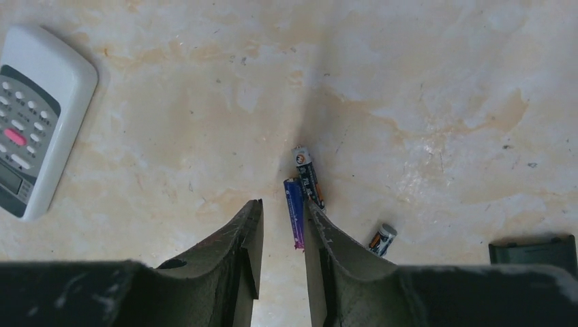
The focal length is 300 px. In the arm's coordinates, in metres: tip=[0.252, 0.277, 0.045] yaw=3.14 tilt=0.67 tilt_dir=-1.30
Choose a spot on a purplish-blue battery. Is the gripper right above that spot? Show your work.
Purplish-blue battery: at (294, 214)
Going straight down, the gripper lands at: (290, 192)
Gap right in the image ≈ 0.002 m
Gap up in the image ≈ -0.014 m
Image right, in the arm's axes = (cos(yaw), sin(yaw)) = (cos(3.14), sin(3.14)) = (-1.000, 0.002)
Image up, in the arm's axes = (-sin(yaw), cos(yaw)) = (-0.002, -1.000)
Move = gap right · image right + gap up · image up = 0.002 · (-1.000, 0.002) + (-0.014) · (-0.002, -1.000) = (-0.002, 0.014) m
Target = tip + move = (0.252, 0.277) + (-0.002, 0.014) = (0.250, 0.291) m
Distance to move = √((-0.002)² + 0.014²) = 0.014 m
Lined up (within 0.02 m)? 0.014 < 0.02, so yes
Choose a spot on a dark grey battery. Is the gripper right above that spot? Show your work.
Dark grey battery: at (308, 176)
Going straight down, the gripper lands at: (290, 192)
Gap right in the image ≈ 0.010 m
Gap up in the image ≈ 0.010 m
Image right, in the arm's axes = (cos(yaw), sin(yaw)) = (cos(3.14), sin(3.14)) = (-1.000, 0.002)
Image up, in the arm's axes = (-sin(yaw), cos(yaw)) = (-0.002, -1.000)
Move = gap right · image right + gap up · image up = 0.010 · (-1.000, 0.002) + 0.010 · (-0.002, -1.000) = (-0.010, -0.010) m
Target = tip + move = (0.252, 0.277) + (-0.010, -0.010) = (0.242, 0.267) m
Distance to move = √((-0.010)² + (-0.010)²) = 0.014 m
Lined up (within 0.02 m)? 0.014 < 0.02, so yes
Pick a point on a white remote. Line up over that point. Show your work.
White remote: at (42, 110)
Going straight down, the gripper lands at: (290, 192)
Gap right in the image ≈ -0.155 m
Gap up in the image ≈ 0.046 m
Image right, in the arm's axes = (cos(yaw), sin(yaw)) = (cos(3.14), sin(3.14)) = (-1.000, 0.002)
Image up, in the arm's axes = (-sin(yaw), cos(yaw)) = (-0.002, -1.000)
Move = gap right · image right + gap up · image up = -0.155 · (-1.000, 0.002) + 0.046 · (-0.002, -1.000) = (0.155, -0.046) m
Target = tip + move = (0.252, 0.277) + (0.155, -0.046) = (0.407, 0.231) m
Distance to move = √(0.155² + (-0.046)²) = 0.162 m
Lined up before moving (within 0.02 m)? 0.162 ≥ 0.02, so no
